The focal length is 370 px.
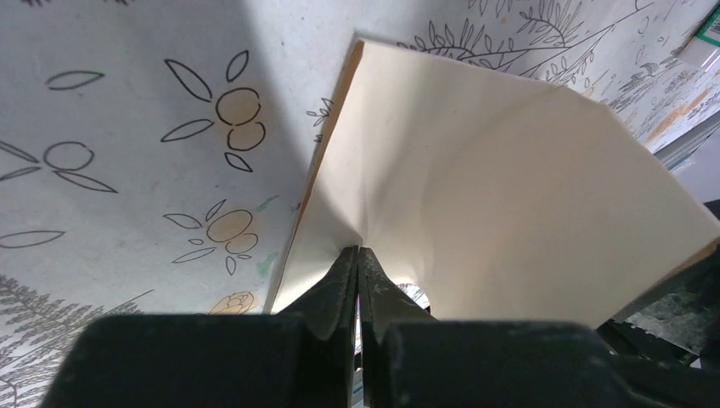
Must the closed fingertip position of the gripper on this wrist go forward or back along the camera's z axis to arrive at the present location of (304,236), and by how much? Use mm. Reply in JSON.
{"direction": "back", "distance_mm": 26}

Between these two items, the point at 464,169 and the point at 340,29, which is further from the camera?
the point at 464,169

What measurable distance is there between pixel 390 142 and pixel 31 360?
0.113 metres

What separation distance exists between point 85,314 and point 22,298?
1.6cm

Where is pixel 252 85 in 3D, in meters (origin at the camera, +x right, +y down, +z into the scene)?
(-0.023, -0.025, 0.075)

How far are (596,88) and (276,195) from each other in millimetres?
165

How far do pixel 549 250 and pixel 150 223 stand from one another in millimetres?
119

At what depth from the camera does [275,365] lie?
31 mm

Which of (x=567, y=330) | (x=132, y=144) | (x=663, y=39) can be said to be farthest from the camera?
(x=663, y=39)

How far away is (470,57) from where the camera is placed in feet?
0.354

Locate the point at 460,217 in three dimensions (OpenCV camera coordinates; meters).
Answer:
(0.040, 0.004, 0.149)

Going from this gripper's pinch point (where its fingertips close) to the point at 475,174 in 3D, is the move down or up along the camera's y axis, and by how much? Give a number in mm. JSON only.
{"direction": "up", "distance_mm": 31}

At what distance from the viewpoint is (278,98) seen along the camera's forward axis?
81 millimetres

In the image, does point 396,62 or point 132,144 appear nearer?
point 132,144

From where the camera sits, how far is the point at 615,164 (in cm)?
11.5

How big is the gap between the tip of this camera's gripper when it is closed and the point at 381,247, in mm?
12

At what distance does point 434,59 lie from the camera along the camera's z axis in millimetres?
98

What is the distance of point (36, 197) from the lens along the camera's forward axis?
6.7cm

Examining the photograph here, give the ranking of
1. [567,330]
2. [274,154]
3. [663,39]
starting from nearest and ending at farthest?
[567,330] < [274,154] < [663,39]

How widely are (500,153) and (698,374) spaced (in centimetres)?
8.2

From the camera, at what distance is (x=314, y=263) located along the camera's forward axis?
138 mm

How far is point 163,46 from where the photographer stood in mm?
61

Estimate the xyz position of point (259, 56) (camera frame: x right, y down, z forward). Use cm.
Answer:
(-2.0, -3.0, 7.2)

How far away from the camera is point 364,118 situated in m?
0.099

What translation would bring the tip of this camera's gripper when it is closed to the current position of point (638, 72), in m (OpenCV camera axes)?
(0.150, -0.091, 0.044)

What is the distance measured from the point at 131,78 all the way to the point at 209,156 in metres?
0.023

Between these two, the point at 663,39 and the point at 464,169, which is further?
the point at 663,39
